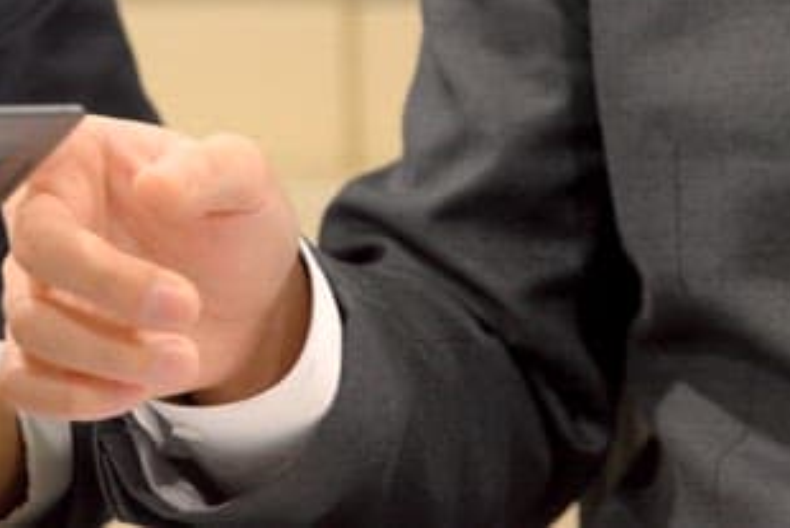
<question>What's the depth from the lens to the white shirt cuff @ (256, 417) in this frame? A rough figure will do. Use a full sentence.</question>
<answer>Judging by eye, the white shirt cuff @ (256, 417) is 1.4 m from the camera.</answer>
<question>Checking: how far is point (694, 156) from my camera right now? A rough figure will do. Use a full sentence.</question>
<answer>In camera coordinates, point (694, 156) has a depth of 1.4 m.</answer>
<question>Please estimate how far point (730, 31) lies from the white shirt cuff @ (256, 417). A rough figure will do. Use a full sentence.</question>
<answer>The straight-line distance between point (730, 31) and the white shirt cuff @ (256, 417) is 0.2 m.</answer>
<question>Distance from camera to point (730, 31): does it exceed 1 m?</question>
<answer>yes</answer>
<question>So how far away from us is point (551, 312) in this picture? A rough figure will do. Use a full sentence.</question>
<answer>The range from the camera to point (551, 312) is 1.5 m.</answer>
